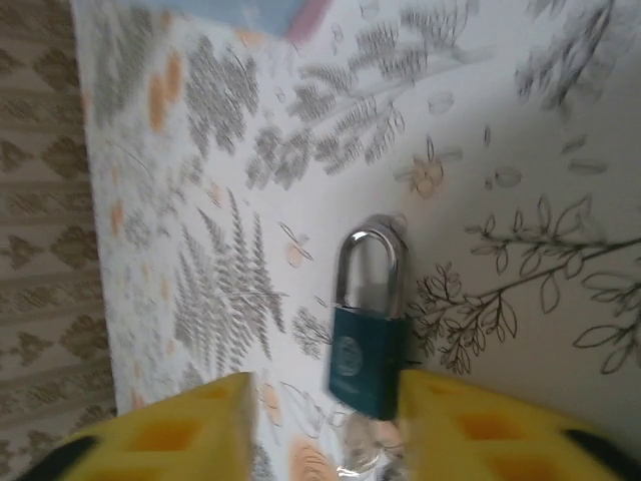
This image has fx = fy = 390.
* **gripper advance to level with the blurred silvery key at column 366, row 446:** 1.2cm.
* **end effector to the small teal padlock at column 366, row 363 axial:** 0.8cm.
* **the small teal padlock at column 366, row 363 left/right from fingers:** 1.0cm to the right.
* **the blurred silvery key at column 366, row 446 up/down from approach axis (gripper frame):** 3.6cm down.
